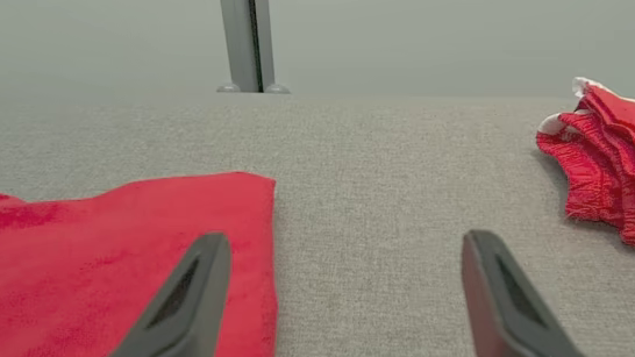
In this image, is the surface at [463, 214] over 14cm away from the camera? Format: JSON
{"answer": true}
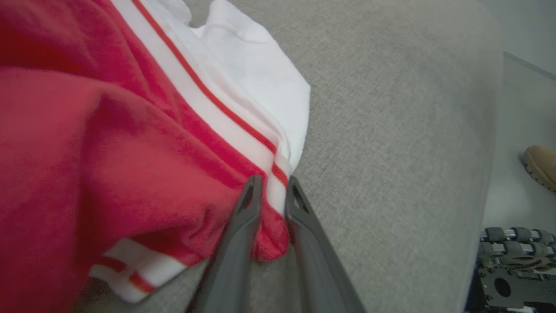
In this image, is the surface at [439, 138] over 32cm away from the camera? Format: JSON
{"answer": false}
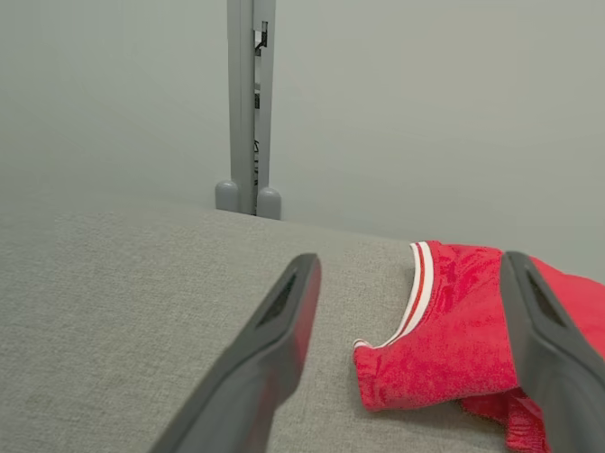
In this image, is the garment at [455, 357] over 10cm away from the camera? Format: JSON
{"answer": true}
